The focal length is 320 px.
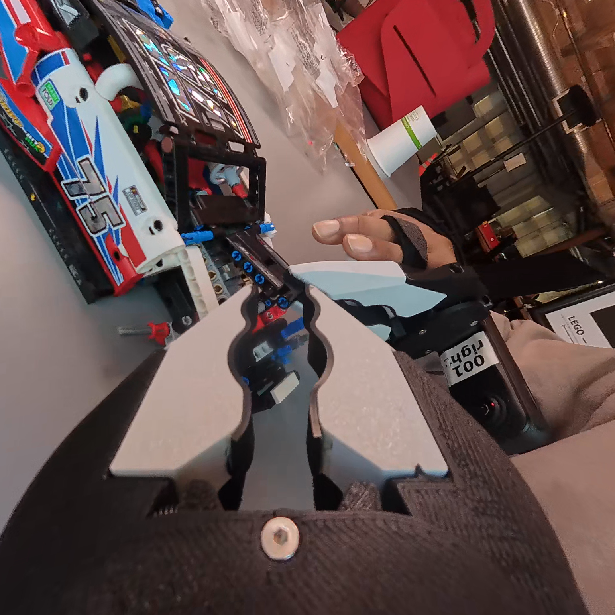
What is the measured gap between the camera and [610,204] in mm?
5221

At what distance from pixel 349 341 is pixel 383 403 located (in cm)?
2.5

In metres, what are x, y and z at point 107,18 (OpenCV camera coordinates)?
(-0.081, -0.117, 0.128)

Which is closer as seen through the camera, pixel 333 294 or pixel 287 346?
pixel 333 294

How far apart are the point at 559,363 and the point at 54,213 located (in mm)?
435

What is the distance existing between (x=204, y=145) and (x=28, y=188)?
81 millimetres

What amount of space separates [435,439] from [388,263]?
127mm

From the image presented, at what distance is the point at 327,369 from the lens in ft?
0.294

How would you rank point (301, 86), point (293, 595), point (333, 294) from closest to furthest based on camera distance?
point (293, 595) < point (333, 294) < point (301, 86)

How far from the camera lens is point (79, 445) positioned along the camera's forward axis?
0.063m

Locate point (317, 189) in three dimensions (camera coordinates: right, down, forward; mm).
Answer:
(11, -157, 440)

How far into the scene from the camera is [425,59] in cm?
81.5

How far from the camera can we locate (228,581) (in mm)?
43

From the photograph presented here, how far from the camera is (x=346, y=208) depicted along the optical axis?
50.7 cm

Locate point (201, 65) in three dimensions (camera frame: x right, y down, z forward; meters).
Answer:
(-0.058, -0.130, 0.175)

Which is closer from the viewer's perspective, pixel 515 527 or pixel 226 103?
pixel 515 527

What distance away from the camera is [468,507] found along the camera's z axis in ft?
0.195

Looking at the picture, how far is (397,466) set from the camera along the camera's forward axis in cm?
6.5

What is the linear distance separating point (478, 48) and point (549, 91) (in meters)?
5.772

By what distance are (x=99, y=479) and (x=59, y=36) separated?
179mm

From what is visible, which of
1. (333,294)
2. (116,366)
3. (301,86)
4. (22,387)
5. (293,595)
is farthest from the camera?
(301,86)

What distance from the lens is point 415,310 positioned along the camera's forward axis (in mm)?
210

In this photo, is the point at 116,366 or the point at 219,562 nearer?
the point at 219,562
